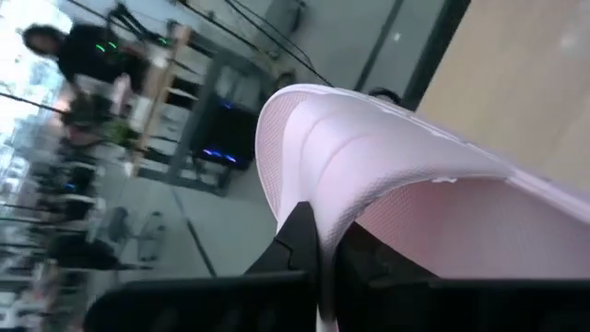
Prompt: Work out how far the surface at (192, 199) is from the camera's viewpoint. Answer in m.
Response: 3.267

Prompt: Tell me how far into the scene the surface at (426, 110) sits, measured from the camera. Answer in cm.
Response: 36.3

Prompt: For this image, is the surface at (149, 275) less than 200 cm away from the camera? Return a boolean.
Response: False

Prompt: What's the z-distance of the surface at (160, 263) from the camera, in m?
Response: 3.427

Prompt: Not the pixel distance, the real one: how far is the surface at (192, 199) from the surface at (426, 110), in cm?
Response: 321.3

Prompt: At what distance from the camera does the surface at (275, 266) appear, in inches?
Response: 2.5

